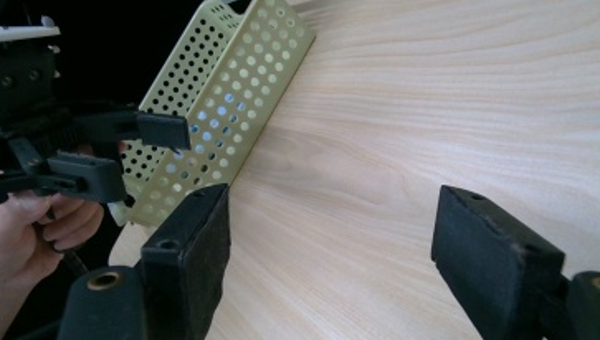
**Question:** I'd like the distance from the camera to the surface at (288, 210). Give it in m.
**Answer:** 0.307 m

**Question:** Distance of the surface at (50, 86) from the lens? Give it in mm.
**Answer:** 251 mm

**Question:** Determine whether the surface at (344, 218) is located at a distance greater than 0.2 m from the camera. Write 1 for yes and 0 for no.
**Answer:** 1

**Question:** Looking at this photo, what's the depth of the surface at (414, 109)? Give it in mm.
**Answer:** 260 mm

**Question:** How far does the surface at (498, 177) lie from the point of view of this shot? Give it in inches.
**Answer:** 7.7 in

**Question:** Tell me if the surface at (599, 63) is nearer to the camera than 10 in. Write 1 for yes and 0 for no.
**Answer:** 1

